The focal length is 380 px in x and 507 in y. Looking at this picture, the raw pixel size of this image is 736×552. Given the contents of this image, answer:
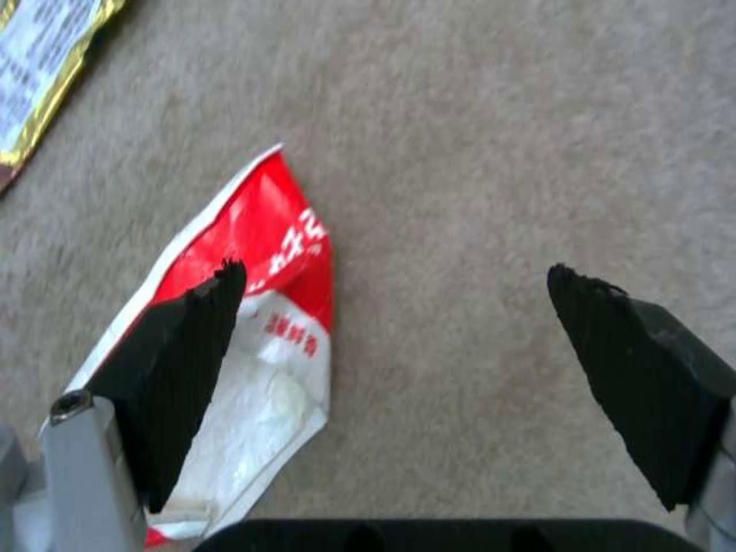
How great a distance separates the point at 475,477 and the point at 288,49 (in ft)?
0.669

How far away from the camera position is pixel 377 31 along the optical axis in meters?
0.221

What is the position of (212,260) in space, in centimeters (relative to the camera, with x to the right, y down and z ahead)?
(-7.7, -0.7, 18.3)

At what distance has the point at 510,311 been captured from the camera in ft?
0.615

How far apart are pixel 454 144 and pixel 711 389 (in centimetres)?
15.3

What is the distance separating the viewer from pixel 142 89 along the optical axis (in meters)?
0.226

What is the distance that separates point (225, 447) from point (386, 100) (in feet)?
0.520

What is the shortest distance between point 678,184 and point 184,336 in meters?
0.232

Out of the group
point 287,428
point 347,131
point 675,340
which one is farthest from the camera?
point 347,131

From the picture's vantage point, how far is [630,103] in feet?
0.663

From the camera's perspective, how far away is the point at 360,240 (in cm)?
19.9

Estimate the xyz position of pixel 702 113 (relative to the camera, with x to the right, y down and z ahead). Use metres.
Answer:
(0.175, -0.067, 0.198)

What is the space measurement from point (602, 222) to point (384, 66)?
0.438 ft

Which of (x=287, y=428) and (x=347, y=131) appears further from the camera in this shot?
(x=347, y=131)

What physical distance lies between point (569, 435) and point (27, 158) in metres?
0.319

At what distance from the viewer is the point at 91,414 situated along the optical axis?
63 millimetres

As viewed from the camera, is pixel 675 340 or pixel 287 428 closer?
pixel 675 340

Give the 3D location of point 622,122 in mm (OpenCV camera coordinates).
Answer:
(135, -64, 200)

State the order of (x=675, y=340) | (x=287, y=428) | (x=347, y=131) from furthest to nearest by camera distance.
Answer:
1. (x=347, y=131)
2. (x=287, y=428)
3. (x=675, y=340)

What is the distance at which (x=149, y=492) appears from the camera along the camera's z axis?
72 mm

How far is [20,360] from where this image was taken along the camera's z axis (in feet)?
0.660

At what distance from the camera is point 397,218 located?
0.656 ft
